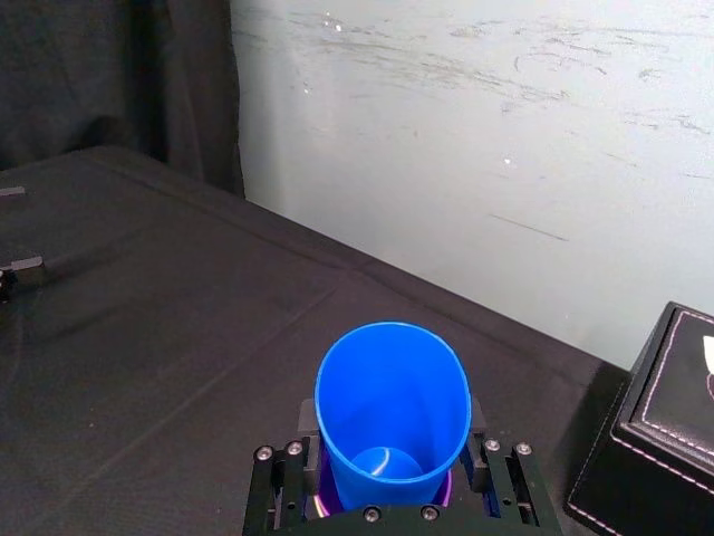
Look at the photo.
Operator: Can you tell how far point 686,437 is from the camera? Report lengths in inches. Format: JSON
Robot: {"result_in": 8.4}
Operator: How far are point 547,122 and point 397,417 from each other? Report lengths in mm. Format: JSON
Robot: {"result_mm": 494}
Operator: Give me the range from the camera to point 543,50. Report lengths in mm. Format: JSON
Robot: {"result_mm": 523}
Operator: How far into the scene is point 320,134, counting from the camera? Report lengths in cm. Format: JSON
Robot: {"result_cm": 82.8}
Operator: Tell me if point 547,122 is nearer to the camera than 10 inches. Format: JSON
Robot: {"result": false}
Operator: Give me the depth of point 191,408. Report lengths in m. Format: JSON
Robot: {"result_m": 0.338}
